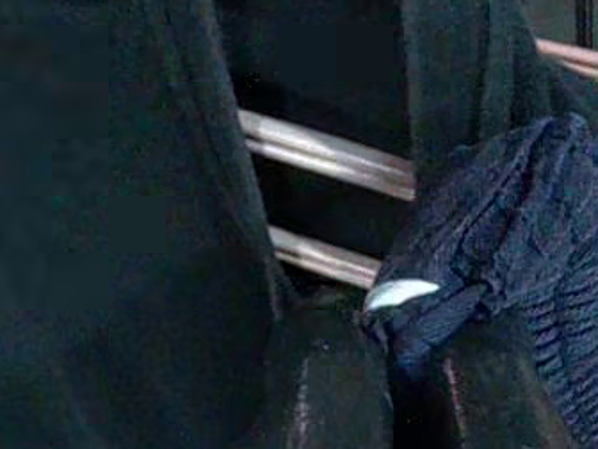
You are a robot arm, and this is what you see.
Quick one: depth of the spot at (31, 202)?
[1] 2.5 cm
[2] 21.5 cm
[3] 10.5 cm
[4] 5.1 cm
2
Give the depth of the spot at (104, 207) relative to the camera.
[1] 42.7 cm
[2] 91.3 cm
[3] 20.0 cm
3
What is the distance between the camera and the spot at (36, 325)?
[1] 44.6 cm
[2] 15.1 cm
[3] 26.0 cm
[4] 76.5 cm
3
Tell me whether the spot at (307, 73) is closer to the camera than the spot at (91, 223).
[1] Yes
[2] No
1
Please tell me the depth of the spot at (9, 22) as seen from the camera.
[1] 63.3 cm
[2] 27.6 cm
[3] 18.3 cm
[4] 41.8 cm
3
